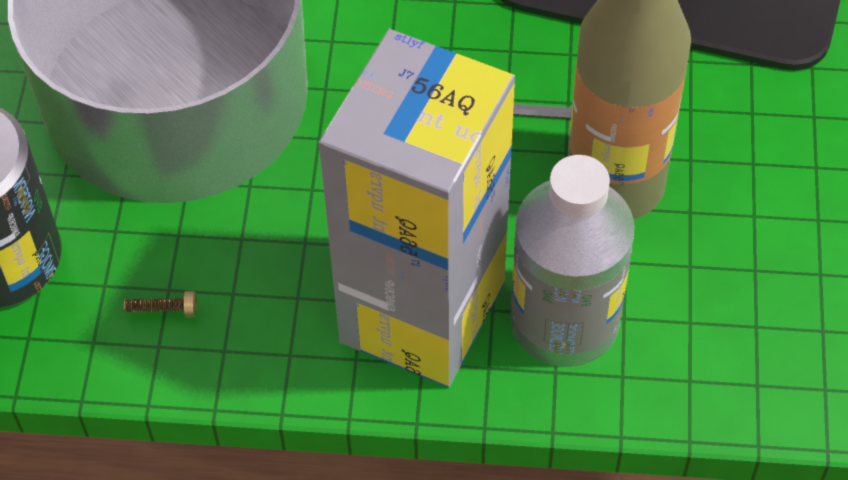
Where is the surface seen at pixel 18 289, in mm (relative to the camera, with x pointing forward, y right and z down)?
(1049, -232, 28)

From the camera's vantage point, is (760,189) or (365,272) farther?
(760,189)

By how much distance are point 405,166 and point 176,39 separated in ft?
1.11

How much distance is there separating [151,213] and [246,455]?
32.04 inches

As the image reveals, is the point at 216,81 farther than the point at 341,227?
Yes

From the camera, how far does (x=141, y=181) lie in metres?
1.08

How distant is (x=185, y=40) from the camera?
1.16 meters

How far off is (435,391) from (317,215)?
0.14 m

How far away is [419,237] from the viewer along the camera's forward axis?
2.984ft

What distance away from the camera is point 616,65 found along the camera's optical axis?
3.182ft

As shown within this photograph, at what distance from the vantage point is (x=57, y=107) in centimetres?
104.8

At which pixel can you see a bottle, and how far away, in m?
(570, 264), 0.952 m

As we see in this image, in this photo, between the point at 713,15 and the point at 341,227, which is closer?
the point at 341,227

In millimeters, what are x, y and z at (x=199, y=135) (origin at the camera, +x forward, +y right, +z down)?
(1047, -128, -60)

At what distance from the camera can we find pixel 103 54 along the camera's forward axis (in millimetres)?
1156

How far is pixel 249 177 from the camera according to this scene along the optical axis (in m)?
1.11

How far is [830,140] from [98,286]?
44.9cm

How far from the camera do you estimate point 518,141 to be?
44.17 inches
